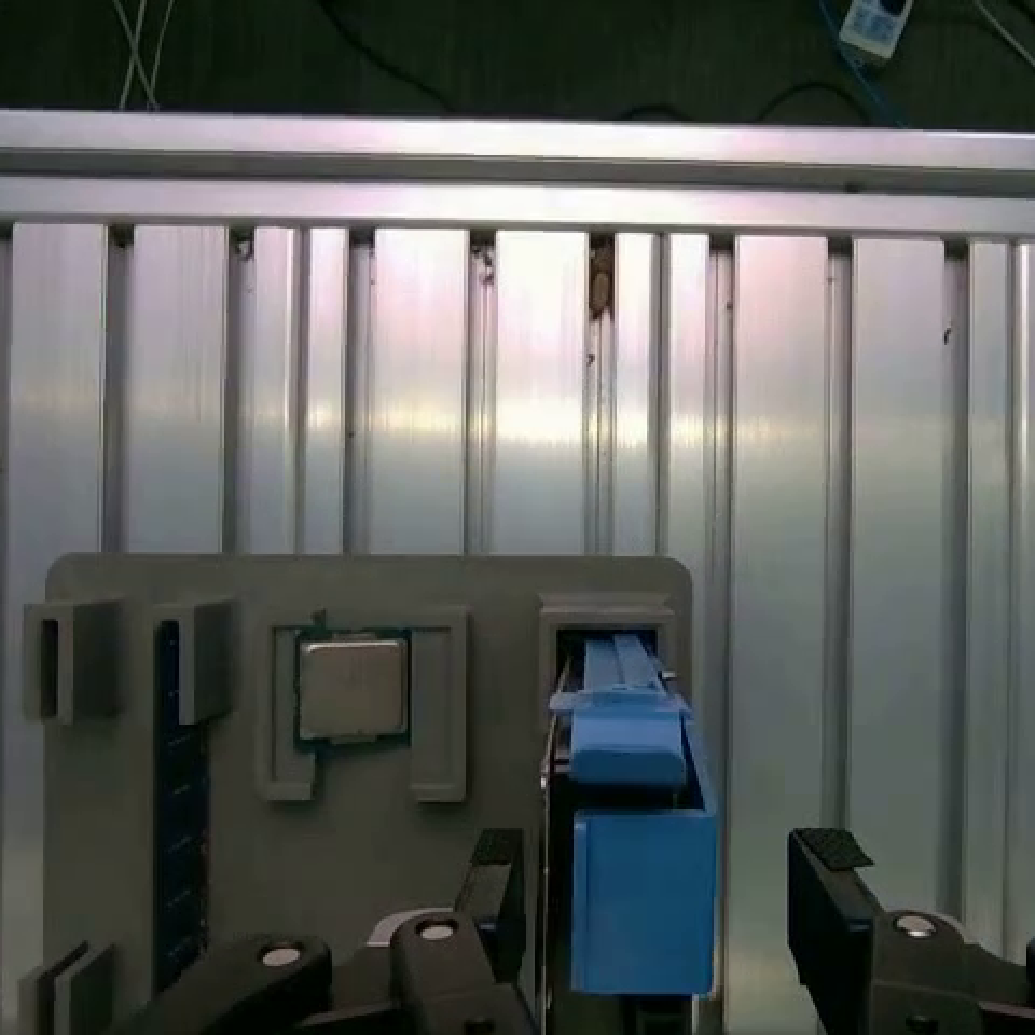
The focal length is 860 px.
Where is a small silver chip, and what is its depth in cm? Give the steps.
Location: (350, 684)
Opposite edges: (300, 688), (406, 688)
Size in pixels = 406 - 300 = 106 px
Physical size ≈ 3.2 cm
Depth = focal length × physical size / size in pixels = 860 × 3.2 / 106 = 26.0 cm
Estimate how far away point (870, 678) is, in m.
0.29
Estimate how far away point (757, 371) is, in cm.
28.7
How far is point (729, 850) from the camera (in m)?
0.28
